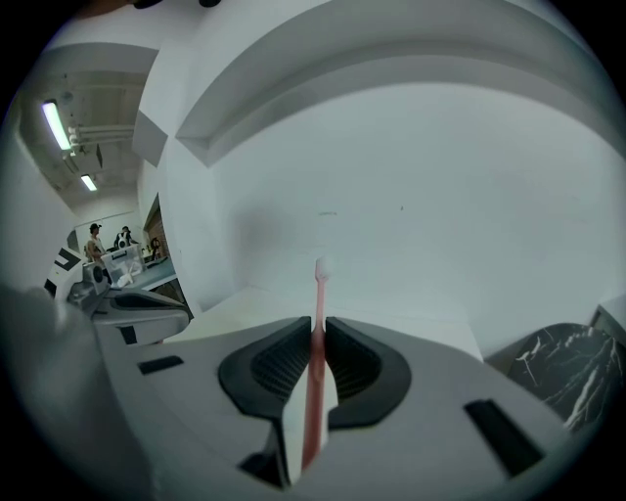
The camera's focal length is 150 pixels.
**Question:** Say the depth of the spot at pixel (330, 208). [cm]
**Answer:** Somewhere near 35.0 centimetres.

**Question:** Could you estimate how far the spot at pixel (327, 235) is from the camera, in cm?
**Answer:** It's 37.6 centimetres away.

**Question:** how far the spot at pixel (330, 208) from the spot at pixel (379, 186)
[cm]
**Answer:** It's about 12.3 centimetres.

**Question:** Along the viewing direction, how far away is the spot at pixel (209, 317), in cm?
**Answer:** That's 42.2 centimetres.

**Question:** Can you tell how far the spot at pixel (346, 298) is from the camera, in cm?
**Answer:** Somewhere near 40.7 centimetres.

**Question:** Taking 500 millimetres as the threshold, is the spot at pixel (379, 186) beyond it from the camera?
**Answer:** no

